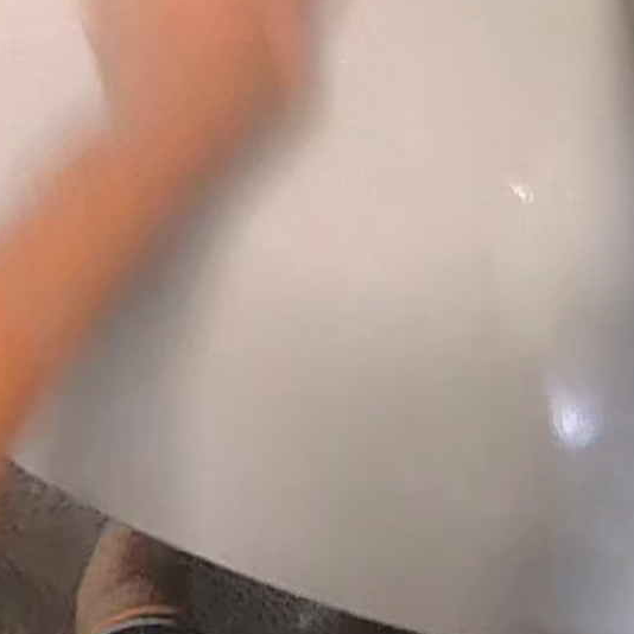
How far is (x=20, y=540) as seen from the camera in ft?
4.38

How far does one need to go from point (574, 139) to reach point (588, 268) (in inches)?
2.68

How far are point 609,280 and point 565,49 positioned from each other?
12.0 cm

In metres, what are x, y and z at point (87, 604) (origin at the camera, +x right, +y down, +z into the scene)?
(-0.222, 0.279, 0.947)

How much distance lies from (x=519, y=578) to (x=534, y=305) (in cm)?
18.8

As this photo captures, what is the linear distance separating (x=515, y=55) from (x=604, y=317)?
0.474ft

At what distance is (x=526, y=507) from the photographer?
0.50 metres

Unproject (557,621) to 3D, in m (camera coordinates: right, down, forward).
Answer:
(0.148, 0.179, 0.515)

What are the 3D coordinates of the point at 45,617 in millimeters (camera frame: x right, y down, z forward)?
(-369, 409, 1343)

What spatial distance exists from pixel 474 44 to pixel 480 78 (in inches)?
0.68

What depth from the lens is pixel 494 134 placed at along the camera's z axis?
0.39 metres

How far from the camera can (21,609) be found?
1.33m

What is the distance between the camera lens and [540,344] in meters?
0.44

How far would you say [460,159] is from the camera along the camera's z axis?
0.40m

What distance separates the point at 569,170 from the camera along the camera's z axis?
15.27 inches

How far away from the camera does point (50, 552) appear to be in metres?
1.35

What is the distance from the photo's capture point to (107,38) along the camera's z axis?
35.2cm
